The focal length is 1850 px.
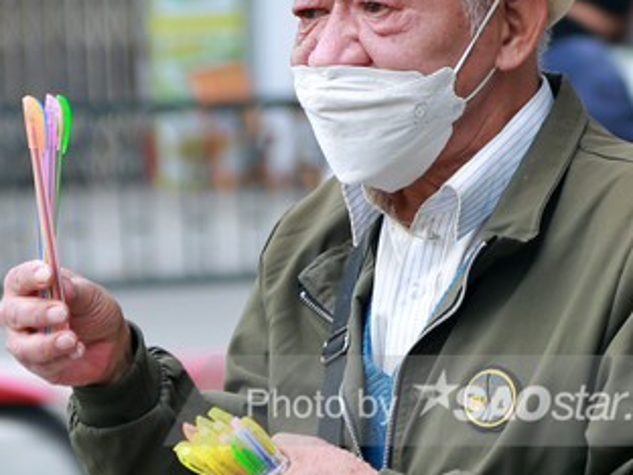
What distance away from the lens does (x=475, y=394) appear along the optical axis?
6.08 ft

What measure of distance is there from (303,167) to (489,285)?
28.4 feet

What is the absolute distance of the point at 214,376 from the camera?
399cm

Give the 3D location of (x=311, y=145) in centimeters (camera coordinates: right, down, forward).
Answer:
(-3, -51, 1030)

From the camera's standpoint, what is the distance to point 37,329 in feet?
6.12

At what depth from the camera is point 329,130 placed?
1954 mm

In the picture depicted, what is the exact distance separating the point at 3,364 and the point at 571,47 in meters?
4.20

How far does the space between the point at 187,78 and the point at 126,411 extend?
1234 cm

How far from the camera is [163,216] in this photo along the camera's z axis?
9.99 meters

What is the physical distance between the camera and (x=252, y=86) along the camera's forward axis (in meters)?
14.2

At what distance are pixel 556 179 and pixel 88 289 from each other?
1.64ft

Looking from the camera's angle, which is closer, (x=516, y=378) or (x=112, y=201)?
(x=516, y=378)

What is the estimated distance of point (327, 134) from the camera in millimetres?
1954

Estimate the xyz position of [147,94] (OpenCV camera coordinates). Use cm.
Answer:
(-133, -112, 1443)

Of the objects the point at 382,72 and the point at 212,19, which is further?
the point at 212,19

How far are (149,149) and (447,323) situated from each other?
7903 millimetres

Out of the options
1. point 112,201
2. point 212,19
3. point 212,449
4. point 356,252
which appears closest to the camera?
point 212,449

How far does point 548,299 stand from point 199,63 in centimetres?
1259

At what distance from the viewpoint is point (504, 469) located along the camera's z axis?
5.98 ft

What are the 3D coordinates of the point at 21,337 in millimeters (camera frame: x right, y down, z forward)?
(-298, 102, 1863)

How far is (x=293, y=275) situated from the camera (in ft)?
6.98

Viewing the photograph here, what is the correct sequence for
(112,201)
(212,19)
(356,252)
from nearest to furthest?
(356,252) → (112,201) → (212,19)
